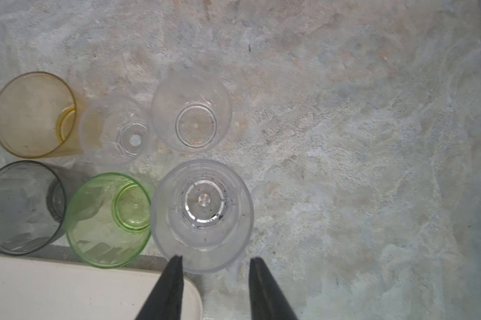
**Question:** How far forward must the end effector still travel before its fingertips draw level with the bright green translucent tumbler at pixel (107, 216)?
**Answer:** About 13.5 centimeters along the axis.

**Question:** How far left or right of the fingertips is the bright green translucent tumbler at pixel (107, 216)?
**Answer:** Roughly 11.8 centimeters to the left.

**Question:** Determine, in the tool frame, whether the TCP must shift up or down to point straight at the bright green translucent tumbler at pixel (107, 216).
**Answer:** Shift down.

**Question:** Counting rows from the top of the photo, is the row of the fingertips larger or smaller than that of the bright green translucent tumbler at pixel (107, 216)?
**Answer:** The row number is larger for the fingertips.

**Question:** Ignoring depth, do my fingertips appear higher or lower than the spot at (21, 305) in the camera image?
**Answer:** The fingertips are higher in the camera image.

